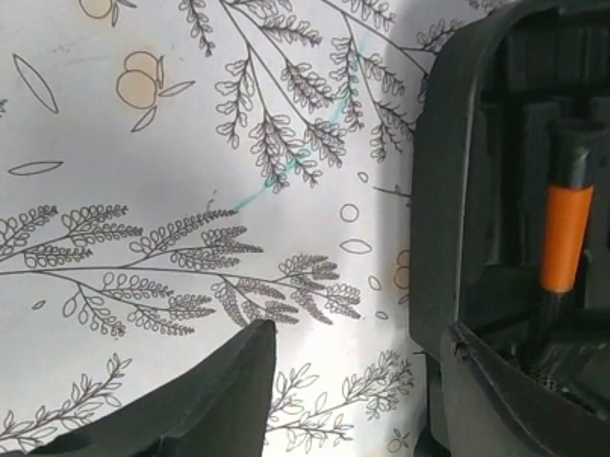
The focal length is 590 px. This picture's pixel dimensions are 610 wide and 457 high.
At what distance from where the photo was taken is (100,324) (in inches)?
6.12

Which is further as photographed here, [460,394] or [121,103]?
[121,103]

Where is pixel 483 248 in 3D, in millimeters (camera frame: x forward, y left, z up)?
(175, -55, -6)

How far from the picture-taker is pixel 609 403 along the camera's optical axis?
156 mm

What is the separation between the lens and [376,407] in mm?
200

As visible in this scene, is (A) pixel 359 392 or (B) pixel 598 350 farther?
(A) pixel 359 392

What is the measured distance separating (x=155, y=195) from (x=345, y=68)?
0.064m

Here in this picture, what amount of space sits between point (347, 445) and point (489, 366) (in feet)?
0.347

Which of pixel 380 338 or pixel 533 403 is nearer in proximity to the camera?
pixel 533 403

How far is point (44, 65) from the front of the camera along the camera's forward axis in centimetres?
13.9

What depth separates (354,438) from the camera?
0.199m

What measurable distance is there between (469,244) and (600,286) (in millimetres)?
71

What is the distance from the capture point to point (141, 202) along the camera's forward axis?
0.154 m

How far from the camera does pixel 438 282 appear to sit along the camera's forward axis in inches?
6.63

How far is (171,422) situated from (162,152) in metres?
0.084

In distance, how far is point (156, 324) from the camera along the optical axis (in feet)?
0.530

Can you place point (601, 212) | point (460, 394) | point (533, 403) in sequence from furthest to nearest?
point (601, 212) → point (460, 394) → point (533, 403)

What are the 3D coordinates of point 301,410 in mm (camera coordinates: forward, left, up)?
(187, 1, -58)

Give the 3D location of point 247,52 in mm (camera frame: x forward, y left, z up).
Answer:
(157, 14, 46)

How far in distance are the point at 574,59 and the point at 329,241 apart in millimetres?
107

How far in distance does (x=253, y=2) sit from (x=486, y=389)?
11.3 cm

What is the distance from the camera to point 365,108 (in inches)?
6.90

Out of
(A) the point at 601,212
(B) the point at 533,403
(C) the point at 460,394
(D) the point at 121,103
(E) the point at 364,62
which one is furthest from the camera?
(A) the point at 601,212
